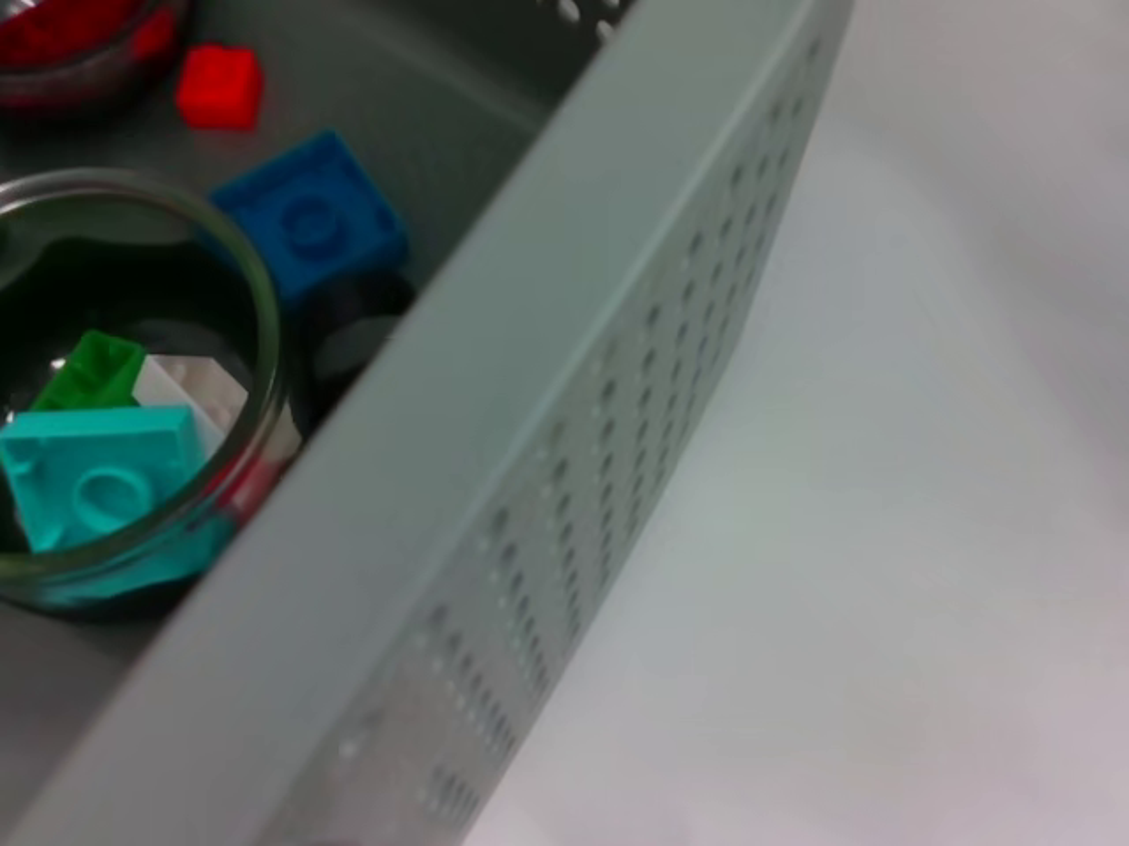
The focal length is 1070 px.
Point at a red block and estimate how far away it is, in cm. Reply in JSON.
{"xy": [221, 80], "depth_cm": 24.7}
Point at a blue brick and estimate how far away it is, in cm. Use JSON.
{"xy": [314, 215], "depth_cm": 23.0}
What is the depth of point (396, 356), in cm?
6.2
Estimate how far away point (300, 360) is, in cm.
19.0
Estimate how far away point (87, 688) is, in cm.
21.0
